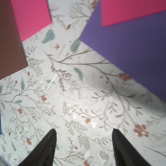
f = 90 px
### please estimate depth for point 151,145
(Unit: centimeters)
~13 cm

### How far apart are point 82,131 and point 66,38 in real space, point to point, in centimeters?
~16 cm

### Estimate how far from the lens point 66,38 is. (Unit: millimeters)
~159 mm

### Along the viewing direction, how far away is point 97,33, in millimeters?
~137 mm

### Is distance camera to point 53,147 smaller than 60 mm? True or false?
False

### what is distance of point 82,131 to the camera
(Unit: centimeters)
~17 cm

